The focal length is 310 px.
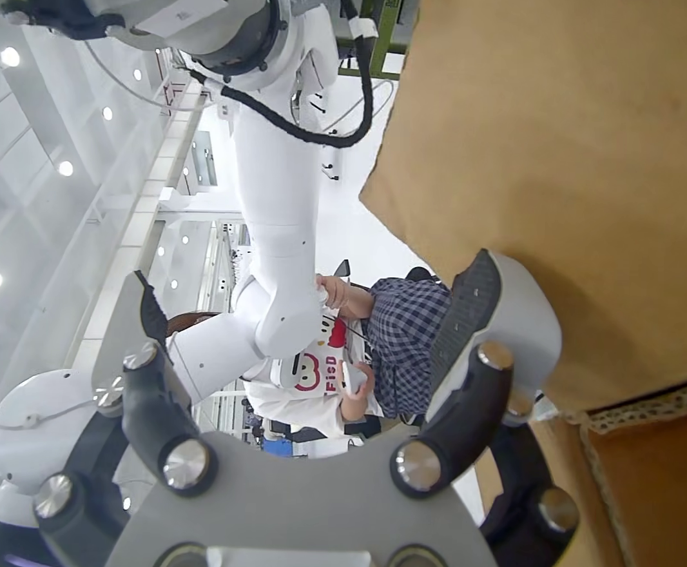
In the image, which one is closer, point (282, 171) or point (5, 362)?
point (282, 171)

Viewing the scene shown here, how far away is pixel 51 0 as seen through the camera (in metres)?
0.09

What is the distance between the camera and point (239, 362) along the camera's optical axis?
0.40 m

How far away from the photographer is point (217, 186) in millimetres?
5566

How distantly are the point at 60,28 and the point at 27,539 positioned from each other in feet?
1.28

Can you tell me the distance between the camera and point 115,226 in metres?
4.32

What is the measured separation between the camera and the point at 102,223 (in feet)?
13.64

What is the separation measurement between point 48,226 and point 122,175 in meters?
1.41

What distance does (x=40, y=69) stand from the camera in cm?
306.6

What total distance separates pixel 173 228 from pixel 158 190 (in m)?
0.68

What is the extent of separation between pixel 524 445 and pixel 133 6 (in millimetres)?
192

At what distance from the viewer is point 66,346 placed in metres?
3.52

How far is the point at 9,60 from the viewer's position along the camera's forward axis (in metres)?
2.69

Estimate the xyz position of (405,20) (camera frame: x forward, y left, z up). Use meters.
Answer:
(1.196, -0.266, 1.111)

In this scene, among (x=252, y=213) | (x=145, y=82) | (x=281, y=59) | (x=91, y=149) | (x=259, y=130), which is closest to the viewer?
(x=281, y=59)

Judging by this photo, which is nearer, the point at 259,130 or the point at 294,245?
the point at 259,130

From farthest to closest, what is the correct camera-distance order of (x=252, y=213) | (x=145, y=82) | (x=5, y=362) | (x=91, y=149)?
(x=145, y=82) > (x=91, y=149) > (x=5, y=362) > (x=252, y=213)

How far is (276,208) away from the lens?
28.8 cm

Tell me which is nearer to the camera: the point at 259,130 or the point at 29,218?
the point at 259,130

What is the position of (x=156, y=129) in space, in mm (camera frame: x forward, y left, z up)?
(5093, 3465, 2807)

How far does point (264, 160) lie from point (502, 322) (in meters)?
0.23

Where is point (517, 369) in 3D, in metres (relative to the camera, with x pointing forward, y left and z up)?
(0.084, -0.044, -0.022)

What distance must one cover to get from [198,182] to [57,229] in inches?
96.05
